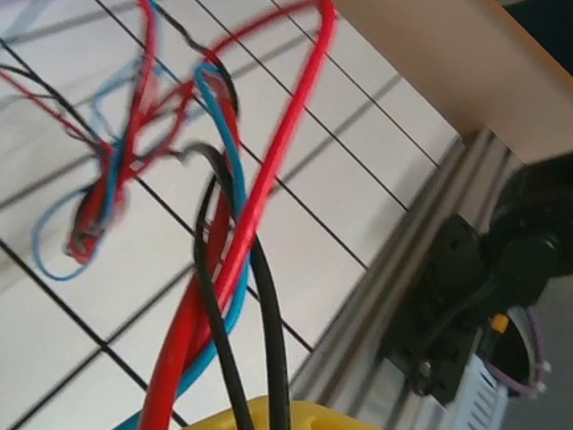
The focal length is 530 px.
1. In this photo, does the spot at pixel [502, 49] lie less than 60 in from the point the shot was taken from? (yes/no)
Yes.
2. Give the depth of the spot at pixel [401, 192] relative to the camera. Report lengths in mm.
Approximately 513 mm.
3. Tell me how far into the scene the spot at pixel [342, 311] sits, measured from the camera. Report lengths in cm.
Approximately 39.1 cm.
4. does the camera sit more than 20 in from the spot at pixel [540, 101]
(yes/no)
Yes.
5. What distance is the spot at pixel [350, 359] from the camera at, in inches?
Approximately 14.6 in.
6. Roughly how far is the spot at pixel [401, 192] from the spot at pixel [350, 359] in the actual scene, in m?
Approximately 0.199 m.
